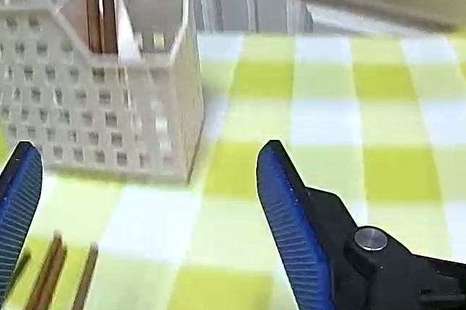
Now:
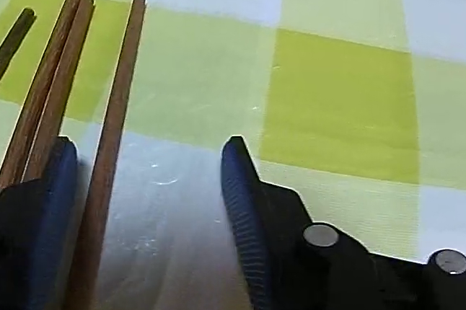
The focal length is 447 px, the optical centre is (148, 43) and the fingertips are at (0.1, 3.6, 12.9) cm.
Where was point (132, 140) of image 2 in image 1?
out of view
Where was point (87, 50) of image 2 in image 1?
[59, 286]
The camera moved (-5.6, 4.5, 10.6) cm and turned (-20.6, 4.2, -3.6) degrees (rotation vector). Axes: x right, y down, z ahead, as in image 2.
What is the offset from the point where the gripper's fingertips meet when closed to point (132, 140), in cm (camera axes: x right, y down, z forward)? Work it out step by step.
Same point in image 1: out of view, so can't triangulate
Depth ≈ 14.3 cm
Right of the camera = (x − centre x) × depth / focal length = (132 − 148) × 14.3 / 447 = -0.5 cm
Down from the camera = (y − centre y) × depth / focal length = (140 − 43) × 14.3 / 447 = 3.1 cm
Offset = (right, down, depth) − fingertips = (-0.5, 3.1, 14.3) − (0.1, 3.6, 12.9) = (-0.6, -0.5, 1.4) cm
If I closed now, would that point be between the fingertips? maybe
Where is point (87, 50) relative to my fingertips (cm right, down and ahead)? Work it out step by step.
Same point in image 1: (59, 286)
Lens distortion: too large to triangulate
Depth ≈ 16.9 cm
Right of the camera = (x − centre x) × depth / focal length = (87 − 148) × 16.9 / 447 = -2.3 cm
Down from the camera = (y − centre y) × depth / focal length = (50 − 43) × 16.9 / 447 = 0.3 cm
Offset = (right, down, depth) − fingertips = (-2.3, 0.3, 16.9) − (0.1, 3.6, 12.9) = (-2.4, -3.3, 4.0) cm
If I closed now, would that point be between the fingertips? no
